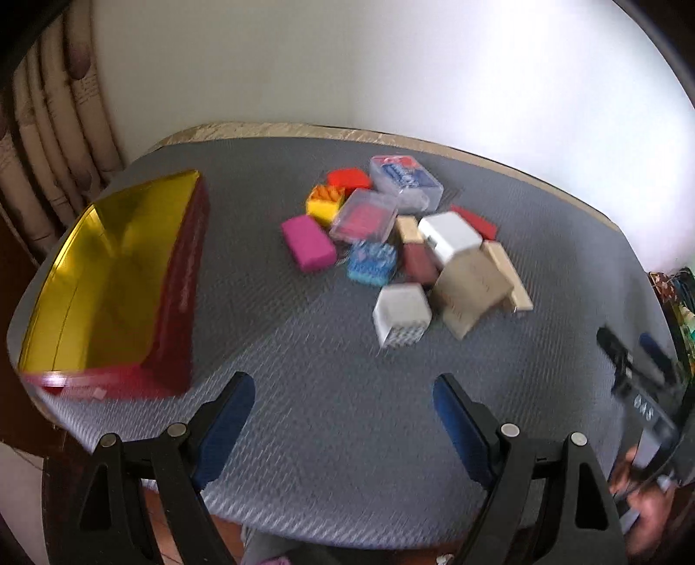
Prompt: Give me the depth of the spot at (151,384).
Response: Looks like 5.3 inches.

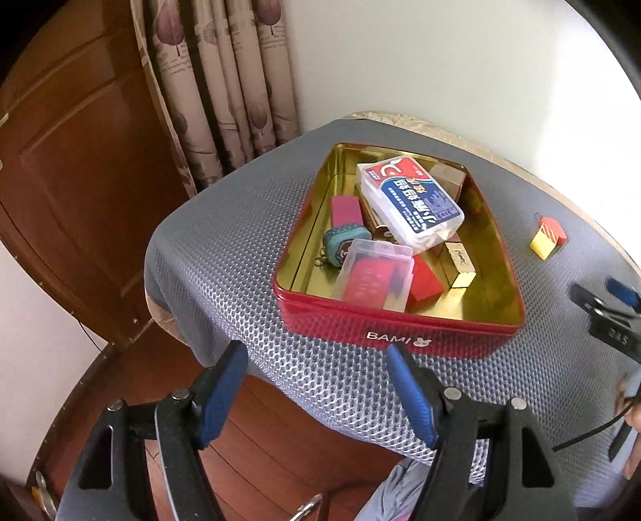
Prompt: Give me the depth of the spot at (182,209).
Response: Looks like 13.0 inches.

